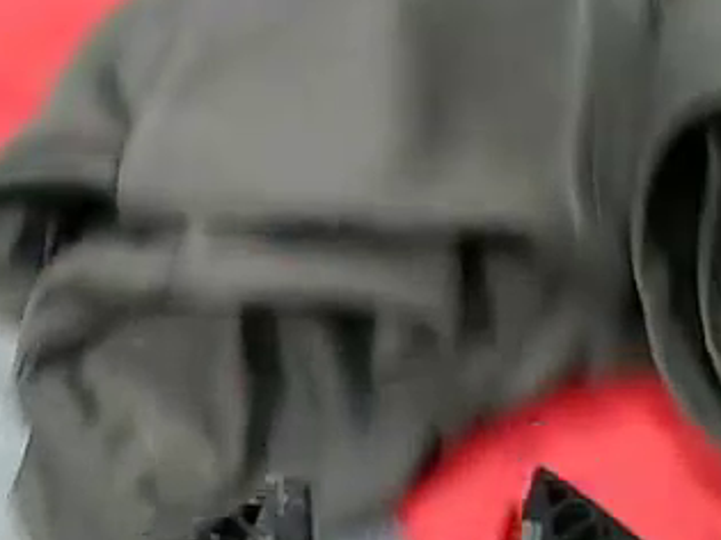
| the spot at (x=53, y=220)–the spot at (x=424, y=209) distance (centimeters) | 9 |
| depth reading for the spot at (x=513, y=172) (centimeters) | 19 |
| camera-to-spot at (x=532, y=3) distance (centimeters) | 20 |
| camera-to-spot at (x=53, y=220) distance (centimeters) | 23 |
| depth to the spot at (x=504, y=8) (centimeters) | 20 |
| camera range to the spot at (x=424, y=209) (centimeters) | 19 |
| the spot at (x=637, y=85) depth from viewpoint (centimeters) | 20 |
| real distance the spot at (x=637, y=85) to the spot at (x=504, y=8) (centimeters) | 3 |
